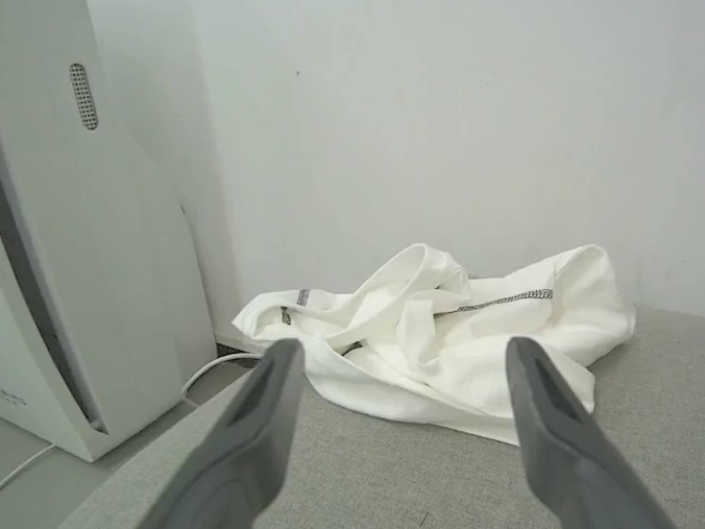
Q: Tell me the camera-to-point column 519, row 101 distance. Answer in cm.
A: From the lens, point column 519, row 101 is about 64.0 cm away.
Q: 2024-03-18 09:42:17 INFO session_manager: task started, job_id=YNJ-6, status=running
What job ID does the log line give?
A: YNJ-6
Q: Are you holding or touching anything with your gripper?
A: No, the gripper fingers are open with nothing held between them.
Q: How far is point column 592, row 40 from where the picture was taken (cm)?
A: Point column 592, row 40 sits 56.9 cm from the camera.
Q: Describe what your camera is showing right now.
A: A crumpled white cloth with dark stitching lies on a grey fabric surface against a pale wall, with a white appliance-like object and a white cable to the left and two grey gripper fingers in the foreground.
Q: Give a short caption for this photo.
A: Crumpled white cloth on grey upholstery
